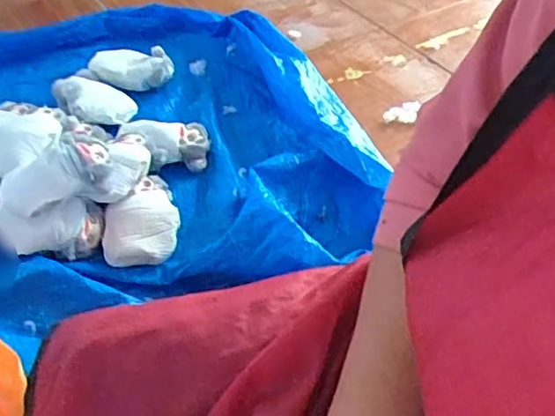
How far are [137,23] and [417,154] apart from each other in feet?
3.498

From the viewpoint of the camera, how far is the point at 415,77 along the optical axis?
1376 millimetres

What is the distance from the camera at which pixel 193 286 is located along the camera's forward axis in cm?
87.2

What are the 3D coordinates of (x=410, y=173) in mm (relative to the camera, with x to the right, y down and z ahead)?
(79, -21, 339)

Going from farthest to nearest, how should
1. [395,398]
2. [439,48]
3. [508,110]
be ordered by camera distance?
[439,48] > [395,398] > [508,110]

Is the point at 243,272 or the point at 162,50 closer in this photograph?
the point at 243,272

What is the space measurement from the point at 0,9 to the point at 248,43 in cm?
70.1

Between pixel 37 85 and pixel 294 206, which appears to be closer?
pixel 294 206

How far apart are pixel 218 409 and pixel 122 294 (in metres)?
0.505

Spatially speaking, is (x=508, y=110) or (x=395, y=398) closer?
(x=508, y=110)

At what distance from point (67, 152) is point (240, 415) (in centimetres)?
62.6

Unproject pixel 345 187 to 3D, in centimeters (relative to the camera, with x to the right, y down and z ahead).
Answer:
(12.2, -3.7, 102.3)

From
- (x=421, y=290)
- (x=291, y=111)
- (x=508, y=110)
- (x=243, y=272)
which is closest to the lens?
(x=508, y=110)

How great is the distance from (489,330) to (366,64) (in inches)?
49.59

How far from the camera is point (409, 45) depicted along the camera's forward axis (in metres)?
1.474

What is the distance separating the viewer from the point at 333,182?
1027mm

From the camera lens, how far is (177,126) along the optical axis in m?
1.071

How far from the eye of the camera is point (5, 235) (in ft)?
2.824

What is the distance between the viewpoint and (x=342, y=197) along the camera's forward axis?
1.024 m

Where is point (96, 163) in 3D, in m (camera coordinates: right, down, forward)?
(-0.280, -0.069, 0.888)

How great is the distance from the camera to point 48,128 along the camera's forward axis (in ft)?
3.235

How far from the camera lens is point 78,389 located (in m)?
0.410

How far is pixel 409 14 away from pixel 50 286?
1.208 meters
